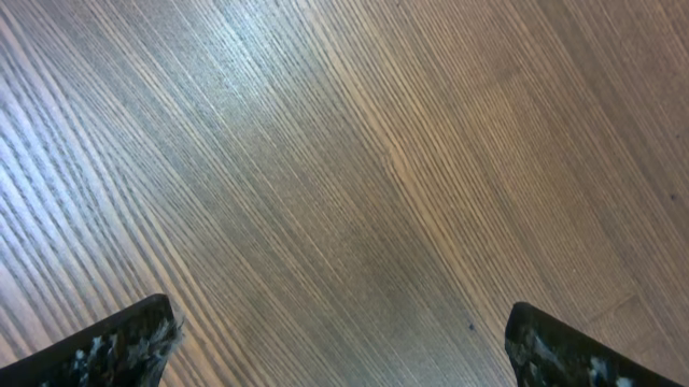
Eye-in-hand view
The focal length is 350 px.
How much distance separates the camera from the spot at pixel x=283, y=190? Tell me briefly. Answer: Around 19.4 centimeters.
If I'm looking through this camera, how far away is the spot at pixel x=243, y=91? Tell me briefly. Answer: Around 18.9 centimeters.
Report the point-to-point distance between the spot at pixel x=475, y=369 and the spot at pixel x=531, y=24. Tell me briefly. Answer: I get 21.3 centimeters.
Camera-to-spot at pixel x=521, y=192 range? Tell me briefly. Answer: Approximately 21.2 centimeters.
